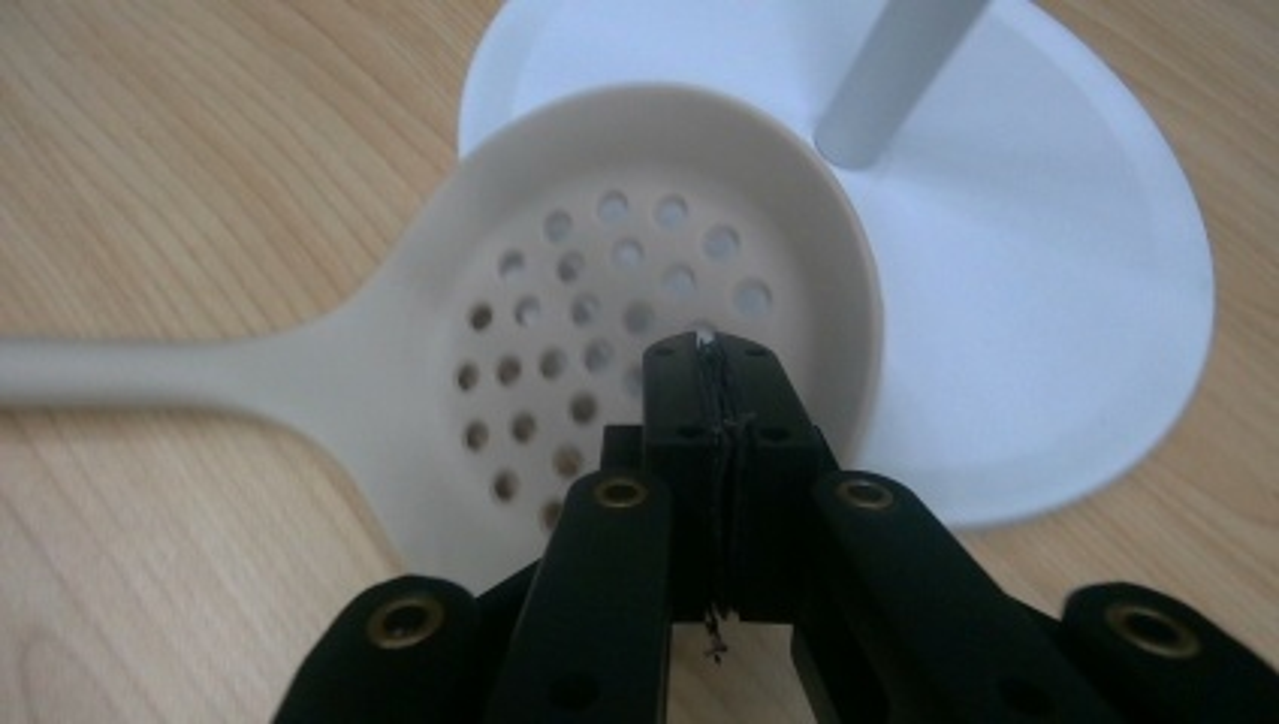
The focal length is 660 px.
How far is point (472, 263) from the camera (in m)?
0.13
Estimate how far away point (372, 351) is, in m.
0.13
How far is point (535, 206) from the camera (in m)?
0.12
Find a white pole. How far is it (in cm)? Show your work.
Location: (882, 76)
Edges: (863, 49), (922, 91)
Span in the image = √((922 − 863)² + (91 − 49)²) = 72 px
Real span ≈ 1.8 cm
Distance = focal length × real span ÷ span in the image = 660 × 1.8 ÷ 72 = 16.5 cm
